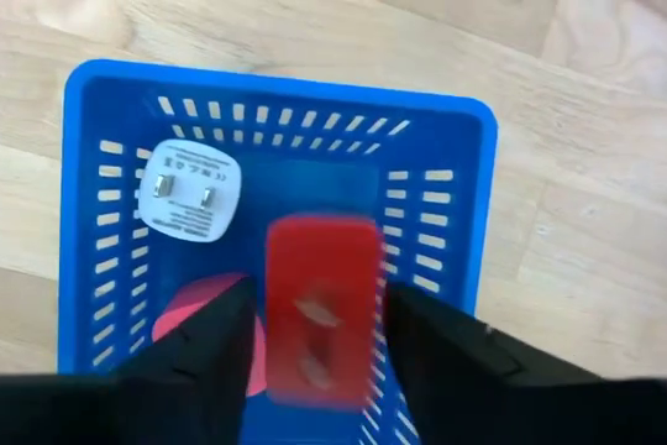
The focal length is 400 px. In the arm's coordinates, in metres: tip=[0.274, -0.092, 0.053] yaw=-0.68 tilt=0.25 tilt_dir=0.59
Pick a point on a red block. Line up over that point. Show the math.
Red block: pixel (323, 310)
Where the gripper would land: (316, 290)
Gap right in the image ≈ 0.001 m
Gap up in the image ≈ -0.004 m
Image right, in the arm's axes = (cos(yaw), sin(yaw)) = (cos(-0.68), sin(-0.68)) = (0.778, -0.629)
Image up, in the arm's axes = (-sin(yaw), cos(yaw)) = (0.629, 0.778)
Move = gap right × image right + gap up × image up = 0.001 × (0.778, -0.629) + (-0.004) × (0.629, 0.778) = (-0.002, -0.004) m
New position = tip + move = (0.274, -0.092) + (-0.002, -0.004) = (0.272, -0.096) m
Distance to move = √((-0.002)² + (-0.004)²) = 0.004 m
Already lined up (within 0.02 m)? 0.004 < 0.02, so yes
